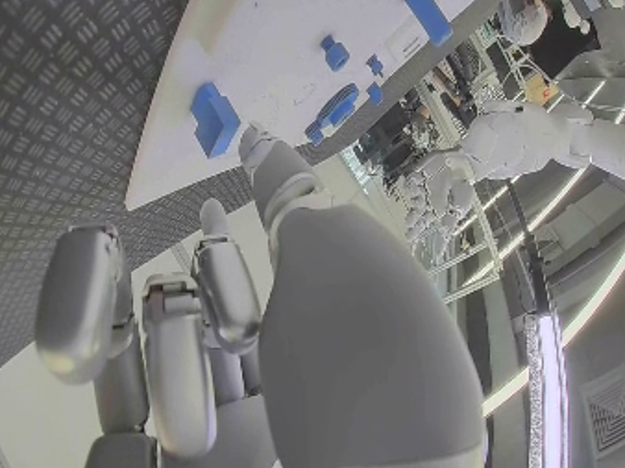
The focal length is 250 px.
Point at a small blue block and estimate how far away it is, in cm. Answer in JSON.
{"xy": [213, 117], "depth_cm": 11.0}
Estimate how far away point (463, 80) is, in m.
0.682
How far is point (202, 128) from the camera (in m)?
0.115
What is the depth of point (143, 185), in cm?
14.9
